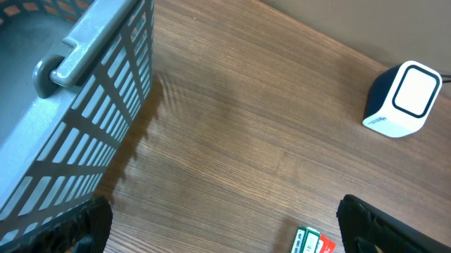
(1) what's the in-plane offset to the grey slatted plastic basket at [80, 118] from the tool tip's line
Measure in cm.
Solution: 10.2 to the left / 0.7 up
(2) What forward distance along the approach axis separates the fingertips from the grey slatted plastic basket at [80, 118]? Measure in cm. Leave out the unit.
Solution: 7.7
